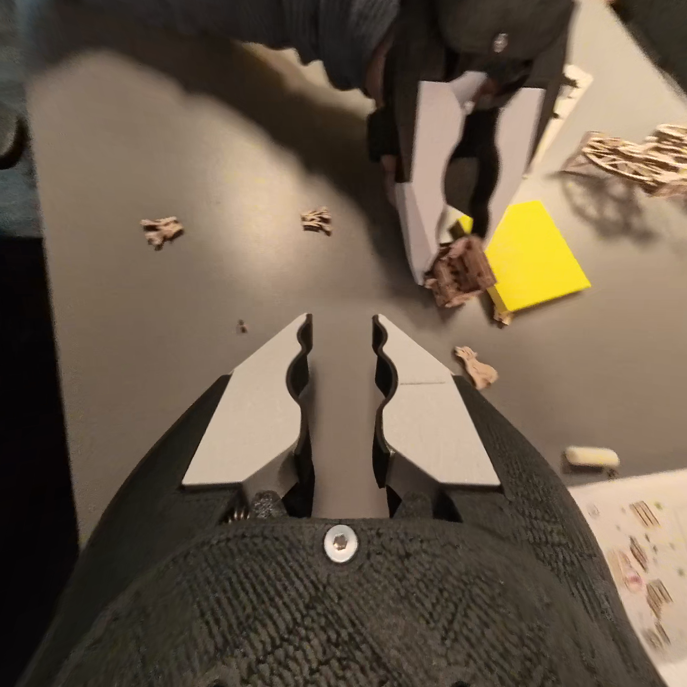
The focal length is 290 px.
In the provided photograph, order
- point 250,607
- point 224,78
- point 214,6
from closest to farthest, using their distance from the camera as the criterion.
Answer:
point 250,607 → point 214,6 → point 224,78

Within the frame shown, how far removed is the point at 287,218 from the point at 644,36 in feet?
1.88

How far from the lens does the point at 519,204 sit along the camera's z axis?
22.0cm

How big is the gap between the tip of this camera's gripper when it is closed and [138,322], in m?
0.11

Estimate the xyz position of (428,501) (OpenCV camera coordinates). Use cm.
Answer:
(1.8, 3.3, 5.9)

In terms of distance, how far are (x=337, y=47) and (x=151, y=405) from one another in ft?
0.74

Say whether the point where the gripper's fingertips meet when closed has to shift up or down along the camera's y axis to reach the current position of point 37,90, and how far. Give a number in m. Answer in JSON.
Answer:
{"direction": "up", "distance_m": 0.154}

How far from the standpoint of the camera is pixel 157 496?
61 millimetres

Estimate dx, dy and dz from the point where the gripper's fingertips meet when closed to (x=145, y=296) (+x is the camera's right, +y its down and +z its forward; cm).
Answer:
(-11.3, -1.4, 1.2)

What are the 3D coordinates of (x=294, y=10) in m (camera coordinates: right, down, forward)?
(-0.028, -0.191, 0.165)

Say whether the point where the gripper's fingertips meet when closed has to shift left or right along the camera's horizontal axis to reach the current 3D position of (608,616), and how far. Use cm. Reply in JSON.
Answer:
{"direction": "right", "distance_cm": 4.2}

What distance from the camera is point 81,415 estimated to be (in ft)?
0.47

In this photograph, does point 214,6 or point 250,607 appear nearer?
point 250,607

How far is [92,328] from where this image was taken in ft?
0.51

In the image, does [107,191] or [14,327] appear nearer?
[107,191]

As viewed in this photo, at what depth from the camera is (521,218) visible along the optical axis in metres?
0.22

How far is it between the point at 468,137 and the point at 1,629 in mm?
403

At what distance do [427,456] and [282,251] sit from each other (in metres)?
0.16

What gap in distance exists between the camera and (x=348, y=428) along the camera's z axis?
16.3cm

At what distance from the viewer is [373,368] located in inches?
6.88

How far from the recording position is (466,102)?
0.16 metres

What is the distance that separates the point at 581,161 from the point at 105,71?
1.243ft

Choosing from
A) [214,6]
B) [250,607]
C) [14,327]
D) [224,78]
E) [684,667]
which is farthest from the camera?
[14,327]

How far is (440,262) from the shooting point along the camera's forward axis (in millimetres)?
178

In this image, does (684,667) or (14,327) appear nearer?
(684,667)

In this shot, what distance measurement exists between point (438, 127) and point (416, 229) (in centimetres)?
4.7

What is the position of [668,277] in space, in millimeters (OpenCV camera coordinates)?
(263, -54, 233)
